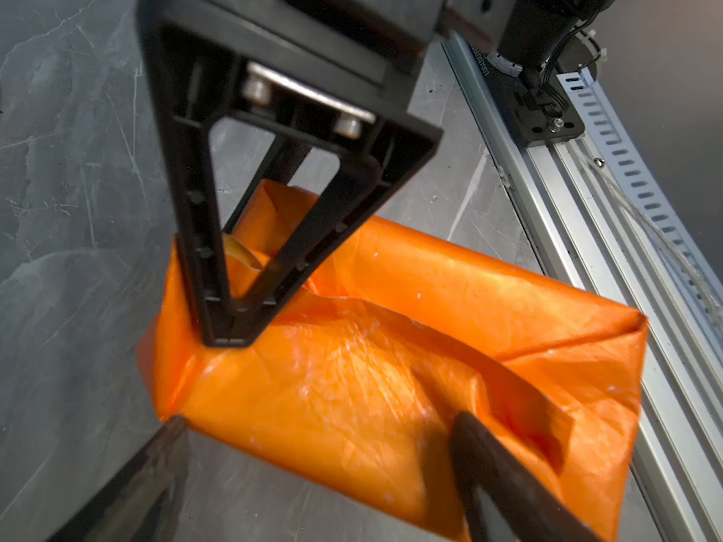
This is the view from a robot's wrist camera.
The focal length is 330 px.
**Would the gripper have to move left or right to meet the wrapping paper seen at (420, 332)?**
right

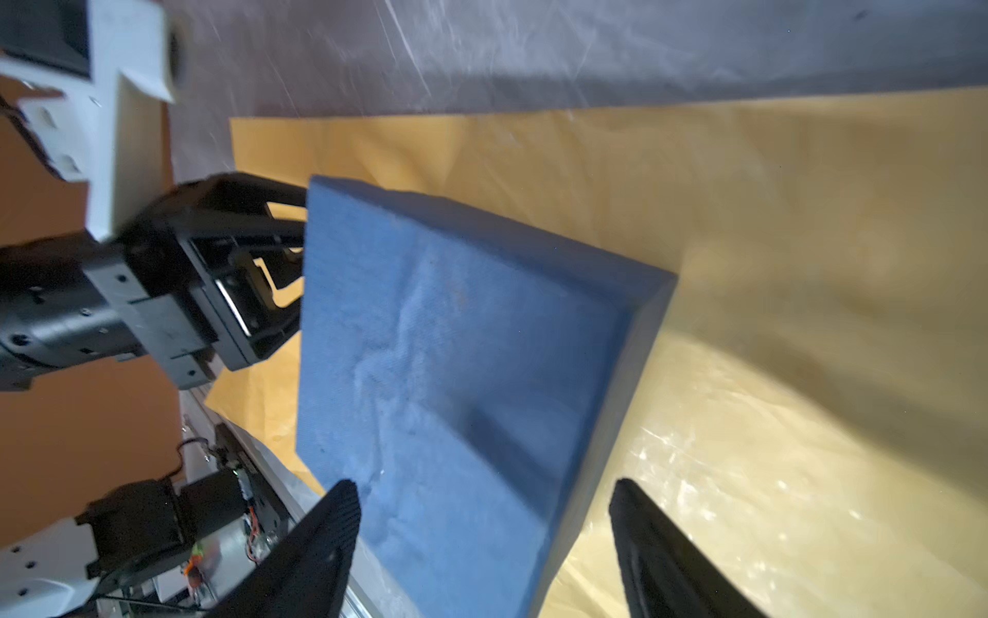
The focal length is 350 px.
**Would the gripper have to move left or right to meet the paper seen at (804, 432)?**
right

